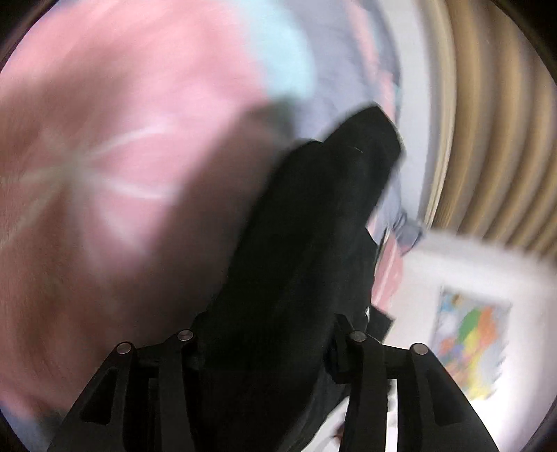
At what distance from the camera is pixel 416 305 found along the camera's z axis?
3.356ft

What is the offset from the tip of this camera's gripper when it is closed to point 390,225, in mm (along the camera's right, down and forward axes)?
(550, -85, 813)

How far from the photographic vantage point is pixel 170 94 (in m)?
0.064

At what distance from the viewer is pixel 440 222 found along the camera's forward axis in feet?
3.369

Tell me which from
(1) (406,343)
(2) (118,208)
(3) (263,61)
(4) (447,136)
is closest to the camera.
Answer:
(2) (118,208)

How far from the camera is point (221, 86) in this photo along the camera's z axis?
8.3 cm

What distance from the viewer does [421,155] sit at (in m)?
0.819

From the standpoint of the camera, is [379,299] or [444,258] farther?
[444,258]

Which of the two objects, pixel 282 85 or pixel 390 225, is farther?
pixel 390 225

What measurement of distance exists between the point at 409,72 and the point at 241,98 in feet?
2.918

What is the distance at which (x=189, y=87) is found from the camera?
0.070 meters

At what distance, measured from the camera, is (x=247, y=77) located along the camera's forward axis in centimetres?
9.5

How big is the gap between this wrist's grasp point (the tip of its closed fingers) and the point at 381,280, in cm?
84.9

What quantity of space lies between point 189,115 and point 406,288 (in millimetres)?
1348

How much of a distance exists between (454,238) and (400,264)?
489mm

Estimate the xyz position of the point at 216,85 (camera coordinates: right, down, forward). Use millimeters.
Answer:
(-28, -70, 81)

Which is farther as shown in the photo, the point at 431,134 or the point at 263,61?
the point at 431,134

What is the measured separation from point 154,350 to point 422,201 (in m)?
1.326

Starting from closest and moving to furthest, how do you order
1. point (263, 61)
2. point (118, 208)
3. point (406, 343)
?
point (118, 208), point (263, 61), point (406, 343)

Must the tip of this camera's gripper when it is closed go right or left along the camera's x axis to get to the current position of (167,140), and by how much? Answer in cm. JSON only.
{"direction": "left", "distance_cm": 4.1}

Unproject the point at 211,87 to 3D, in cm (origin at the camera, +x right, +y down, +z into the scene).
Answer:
(-2.9, -6.8, 7.9)

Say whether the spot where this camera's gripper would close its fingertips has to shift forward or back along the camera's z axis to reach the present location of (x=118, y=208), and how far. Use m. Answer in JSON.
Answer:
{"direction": "back", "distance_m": 0.070}

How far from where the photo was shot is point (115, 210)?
60 mm

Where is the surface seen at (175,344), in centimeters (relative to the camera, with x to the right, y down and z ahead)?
(-3.8, 4.2, 6.9)

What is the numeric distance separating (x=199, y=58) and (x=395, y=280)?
1011 mm

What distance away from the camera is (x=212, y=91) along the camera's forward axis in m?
0.080

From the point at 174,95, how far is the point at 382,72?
2.071 feet
